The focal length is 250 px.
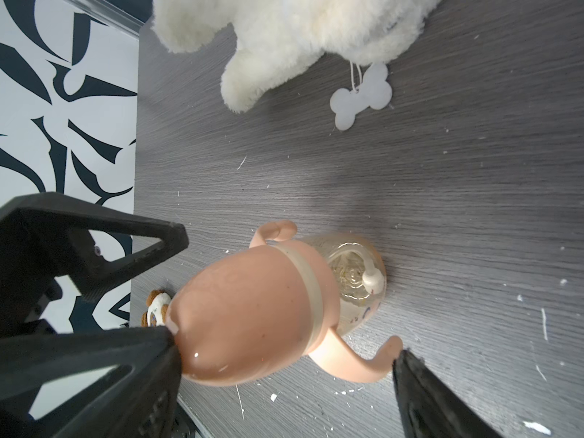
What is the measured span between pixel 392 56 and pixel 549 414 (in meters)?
0.232

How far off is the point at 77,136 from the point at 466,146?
30.08 inches

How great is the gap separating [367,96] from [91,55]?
72.2cm

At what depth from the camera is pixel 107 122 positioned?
2.062 ft

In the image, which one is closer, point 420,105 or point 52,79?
point 420,105

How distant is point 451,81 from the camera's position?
0.172m

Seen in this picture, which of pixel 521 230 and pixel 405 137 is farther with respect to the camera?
pixel 405 137

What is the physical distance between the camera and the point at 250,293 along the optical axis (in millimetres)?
103

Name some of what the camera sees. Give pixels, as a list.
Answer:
- bottle (356,280)

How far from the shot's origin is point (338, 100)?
22.9cm

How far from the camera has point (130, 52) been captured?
2.161 ft

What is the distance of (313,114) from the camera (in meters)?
0.254

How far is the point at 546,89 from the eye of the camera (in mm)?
140

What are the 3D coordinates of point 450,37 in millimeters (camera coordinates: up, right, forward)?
(120, 113, 174)

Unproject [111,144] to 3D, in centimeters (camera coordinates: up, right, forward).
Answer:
(17.7, -46.1, 63.5)

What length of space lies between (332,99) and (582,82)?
16.1cm

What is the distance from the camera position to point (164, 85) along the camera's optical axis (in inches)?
20.11

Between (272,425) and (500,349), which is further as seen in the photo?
(272,425)
